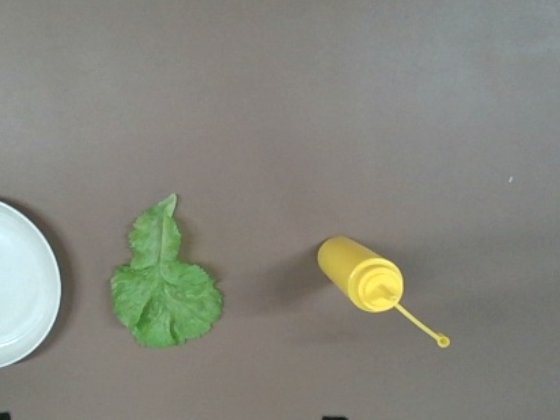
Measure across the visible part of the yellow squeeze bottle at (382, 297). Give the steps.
Actual size ≈ 3.7 cm
Edge pixels: (370, 310), (401, 279)
Size in the image = √((401 − 370)² + (310 − 279)²) = 44 px
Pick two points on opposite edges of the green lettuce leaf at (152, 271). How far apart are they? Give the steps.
Actual size ≈ 13.7 cm
Edge pixels: (133, 229), (185, 340)
Size in the image = √((185 − 133)² + (340 − 229)²) = 123 px
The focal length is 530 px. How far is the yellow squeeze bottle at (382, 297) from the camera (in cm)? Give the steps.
Depth = focal length × actual size / size in the image = 530 × 3.7 / 44 = 44.6 cm
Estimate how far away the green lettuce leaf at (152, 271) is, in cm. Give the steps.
Depth = focal length × actual size / size in the image = 530 × 13.7 / 123 = 59.0 cm
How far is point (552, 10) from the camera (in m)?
0.538
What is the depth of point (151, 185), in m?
0.573
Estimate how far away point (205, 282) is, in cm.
57.1
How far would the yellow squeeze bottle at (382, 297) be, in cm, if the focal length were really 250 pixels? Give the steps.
Depth = focal length × actual size / size in the image = 250 × 3.7 / 44 = 21.0 cm
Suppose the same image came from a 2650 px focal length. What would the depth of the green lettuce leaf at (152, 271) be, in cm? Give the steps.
Depth = focal length × actual size / size in the image = 2650 × 13.7 / 123 = 295.2 cm
